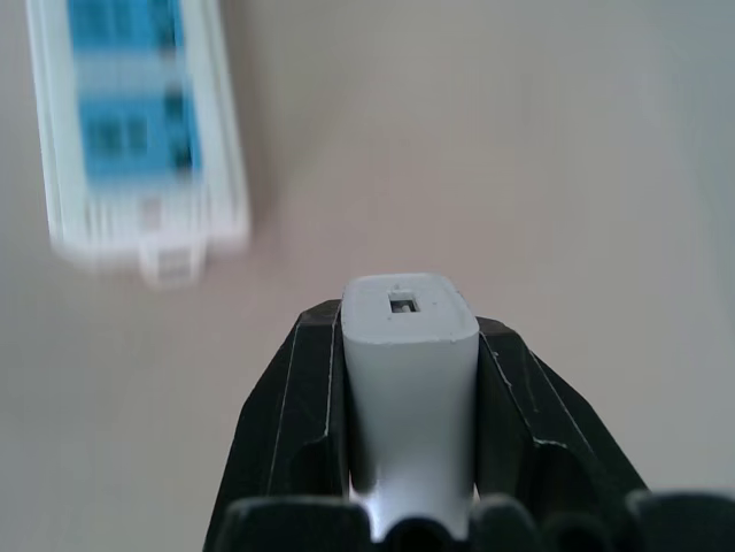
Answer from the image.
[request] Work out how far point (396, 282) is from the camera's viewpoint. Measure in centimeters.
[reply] 9.2 centimeters
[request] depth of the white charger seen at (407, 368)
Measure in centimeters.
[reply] 7.1 centimeters
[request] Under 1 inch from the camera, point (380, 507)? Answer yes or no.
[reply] no
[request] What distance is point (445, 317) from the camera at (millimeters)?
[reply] 78 millimeters
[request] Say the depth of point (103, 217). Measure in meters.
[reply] 0.143 meters
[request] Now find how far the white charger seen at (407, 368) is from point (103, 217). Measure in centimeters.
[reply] 11.9 centimeters
